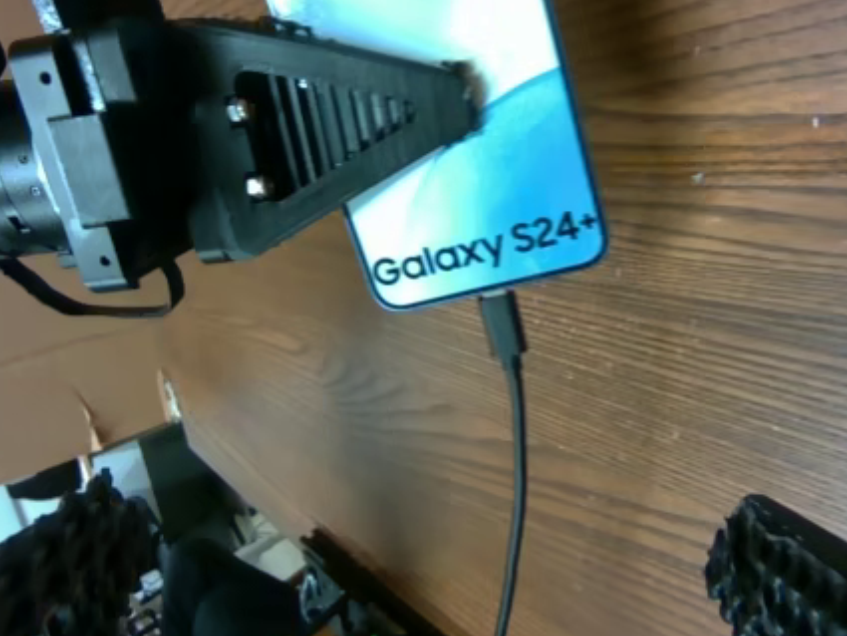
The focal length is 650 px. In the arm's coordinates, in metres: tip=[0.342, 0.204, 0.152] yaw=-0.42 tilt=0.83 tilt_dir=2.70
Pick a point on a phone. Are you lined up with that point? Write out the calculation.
Phone: pixel (483, 222)
Where the gripper would land if lowered vertically: (844, 260)
Error right in the image ≈ -0.072 m
Error up in the image ≈ 0.012 m
Image right, in the arm's axes = (cos(yaw), sin(yaw)) = (cos(-0.42), sin(-0.42)) = (0.913, -0.408)
Image up, in the arm's axes = (-sin(yaw), cos(yaw)) = (0.408, 0.913)
Move = error right · image right + error up · image up = -0.072 · (0.913, -0.408) + 0.012 · (0.408, 0.913) = (-0.061, 0.040) m
New position = tip + move = (0.342, 0.204) + (-0.061, 0.040) = (0.281, 0.244) m
Length of the move = √((-0.061)² + 0.040²) = 0.073 m
Lined up (within 0.02 m)? 0.073 ≥ 0.02, so no
